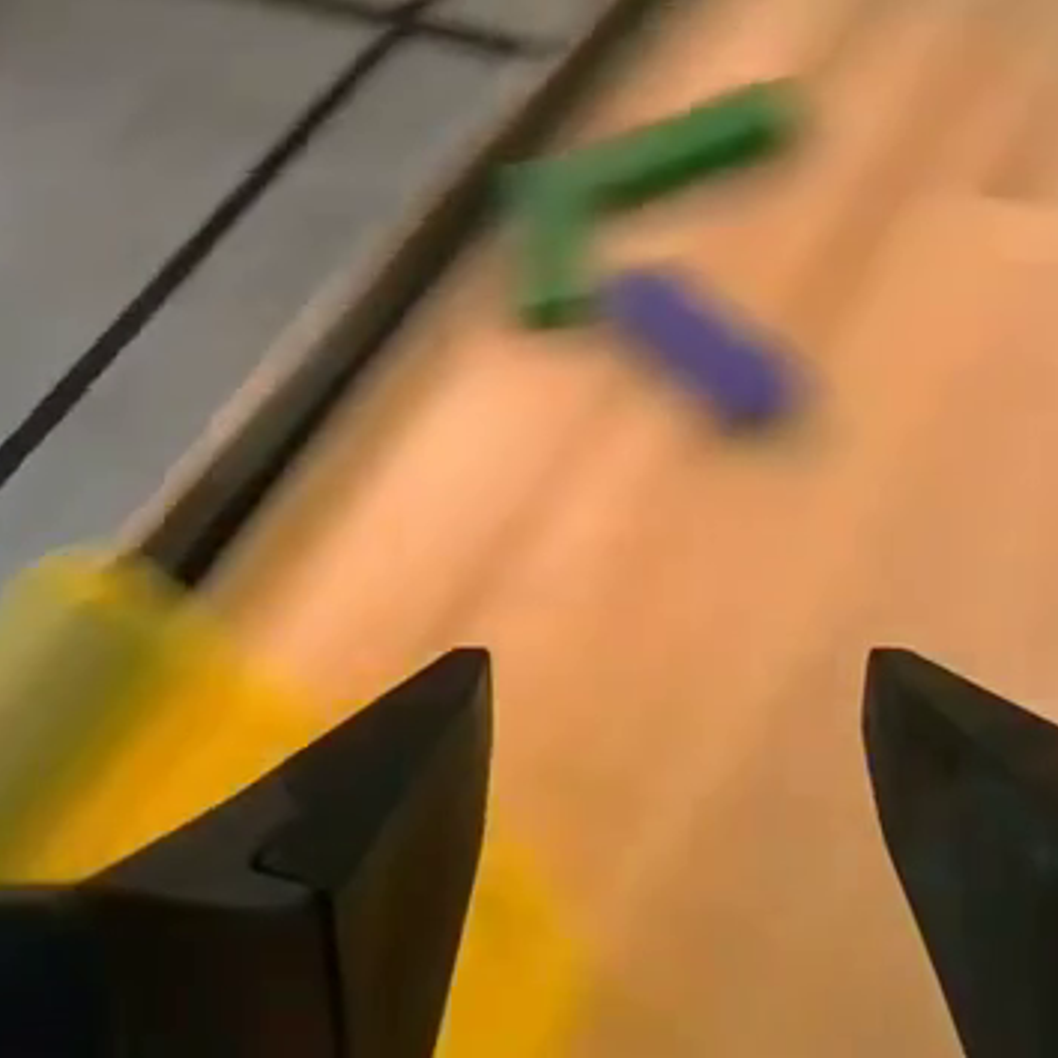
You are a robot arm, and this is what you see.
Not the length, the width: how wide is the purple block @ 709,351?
Approximately 2.7 centimeters
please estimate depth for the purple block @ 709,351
Approximately 31.0 centimeters
